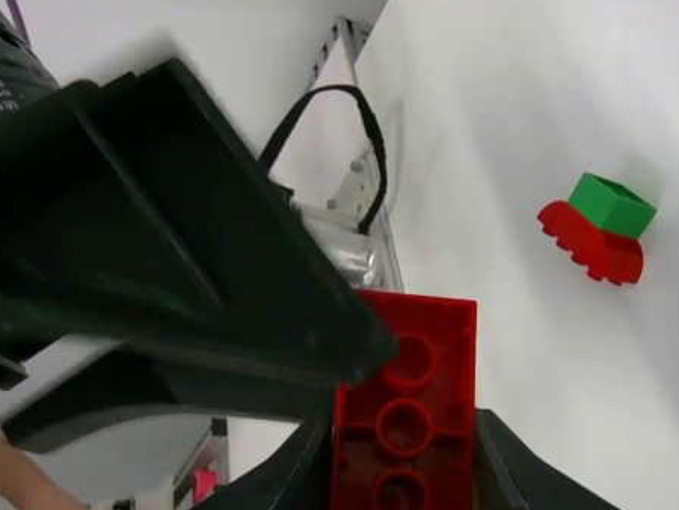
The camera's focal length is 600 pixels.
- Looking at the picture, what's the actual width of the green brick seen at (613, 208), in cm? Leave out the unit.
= 2.6
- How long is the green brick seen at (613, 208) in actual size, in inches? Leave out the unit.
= 1.7
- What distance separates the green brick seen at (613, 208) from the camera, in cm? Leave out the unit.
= 30.5
